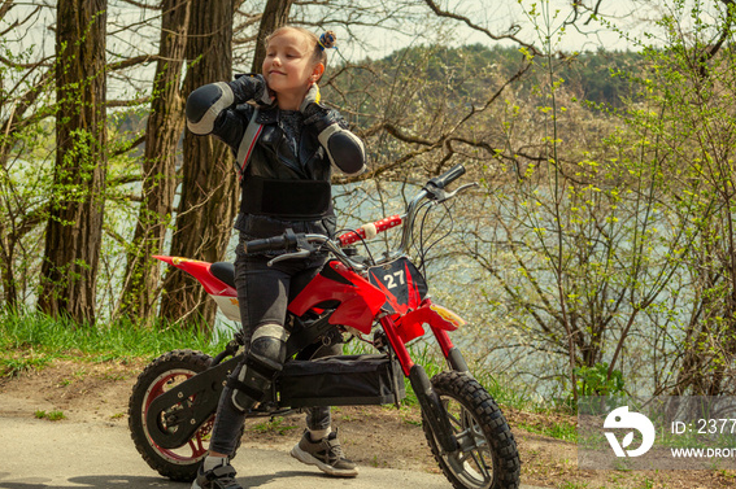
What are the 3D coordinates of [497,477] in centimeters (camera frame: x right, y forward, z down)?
(55, 346, 99)

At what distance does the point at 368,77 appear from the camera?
12338 millimetres

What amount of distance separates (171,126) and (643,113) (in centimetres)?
551

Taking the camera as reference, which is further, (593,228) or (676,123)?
(593,228)

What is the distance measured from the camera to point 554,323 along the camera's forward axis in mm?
11129

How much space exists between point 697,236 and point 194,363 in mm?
5329

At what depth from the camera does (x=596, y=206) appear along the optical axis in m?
9.36

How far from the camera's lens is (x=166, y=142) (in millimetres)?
9941

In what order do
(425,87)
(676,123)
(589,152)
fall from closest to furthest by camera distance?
(676,123), (589,152), (425,87)

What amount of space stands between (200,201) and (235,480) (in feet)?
19.5

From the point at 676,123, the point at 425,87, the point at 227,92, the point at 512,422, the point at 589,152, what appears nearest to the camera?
the point at 227,92

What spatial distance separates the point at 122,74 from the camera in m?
10.7

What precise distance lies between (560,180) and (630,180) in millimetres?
1321

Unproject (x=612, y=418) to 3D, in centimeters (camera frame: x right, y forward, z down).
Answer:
(187, 627, 133)

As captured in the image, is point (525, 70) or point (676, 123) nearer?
point (676, 123)

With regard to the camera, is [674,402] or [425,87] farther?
[425,87]

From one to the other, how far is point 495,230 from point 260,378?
7692 mm

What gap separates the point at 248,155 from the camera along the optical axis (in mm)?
3682

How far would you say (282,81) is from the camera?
3.67 m

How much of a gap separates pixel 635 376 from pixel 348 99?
5854 millimetres

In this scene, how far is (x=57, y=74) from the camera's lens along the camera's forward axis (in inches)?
308

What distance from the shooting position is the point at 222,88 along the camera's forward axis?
11.6 feet

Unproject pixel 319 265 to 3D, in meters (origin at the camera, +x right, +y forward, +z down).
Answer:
(-0.22, 3.80, 0.10)
